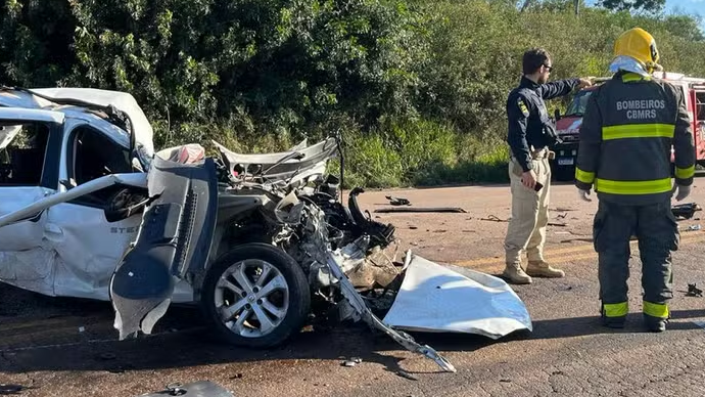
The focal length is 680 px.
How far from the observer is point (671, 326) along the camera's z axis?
192 inches

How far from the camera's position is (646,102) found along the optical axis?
4.66 meters

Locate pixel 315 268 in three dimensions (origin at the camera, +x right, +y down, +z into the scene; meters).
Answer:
(-0.24, 0.45, 4.41)

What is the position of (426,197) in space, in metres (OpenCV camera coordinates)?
(1.42, -0.01, 13.01)

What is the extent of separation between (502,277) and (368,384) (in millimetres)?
2606

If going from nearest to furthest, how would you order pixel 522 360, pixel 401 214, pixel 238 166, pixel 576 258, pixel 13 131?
pixel 522 360, pixel 238 166, pixel 13 131, pixel 576 258, pixel 401 214

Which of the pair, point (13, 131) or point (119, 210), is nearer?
point (119, 210)

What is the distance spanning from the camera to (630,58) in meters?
4.72

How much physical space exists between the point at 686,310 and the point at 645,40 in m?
2.12

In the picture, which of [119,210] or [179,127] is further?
[179,127]

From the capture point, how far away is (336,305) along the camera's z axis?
450 centimetres

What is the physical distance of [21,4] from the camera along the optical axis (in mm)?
13229

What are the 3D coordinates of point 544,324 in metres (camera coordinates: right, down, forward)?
(1.37, 0.90, 4.89)

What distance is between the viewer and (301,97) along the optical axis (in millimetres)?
16293

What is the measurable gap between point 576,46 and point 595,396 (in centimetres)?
2525

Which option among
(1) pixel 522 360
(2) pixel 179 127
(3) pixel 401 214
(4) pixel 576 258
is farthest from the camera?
(2) pixel 179 127

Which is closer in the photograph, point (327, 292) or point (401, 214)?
point (327, 292)

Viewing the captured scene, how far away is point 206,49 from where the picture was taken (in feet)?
49.9

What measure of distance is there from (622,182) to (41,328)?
4134 millimetres

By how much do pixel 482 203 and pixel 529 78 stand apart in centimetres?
609

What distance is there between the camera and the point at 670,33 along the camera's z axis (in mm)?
38090

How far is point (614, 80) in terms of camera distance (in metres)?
4.76

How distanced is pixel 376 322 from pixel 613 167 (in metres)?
2.01
